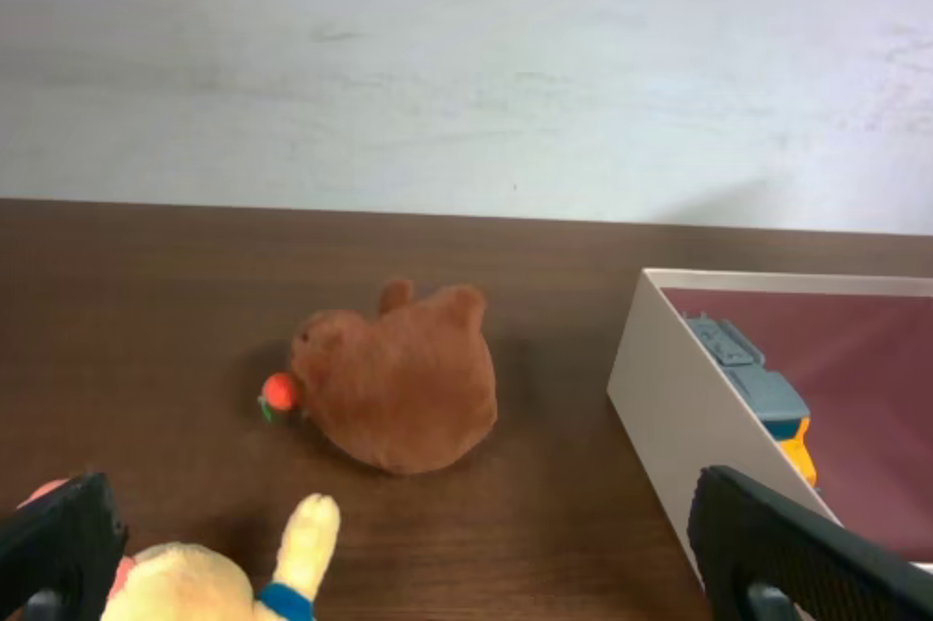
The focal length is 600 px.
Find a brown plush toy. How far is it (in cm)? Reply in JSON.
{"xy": [396, 380], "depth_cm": 29.7}
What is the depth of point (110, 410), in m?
0.351
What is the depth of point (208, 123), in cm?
57.4
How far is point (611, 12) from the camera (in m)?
0.542
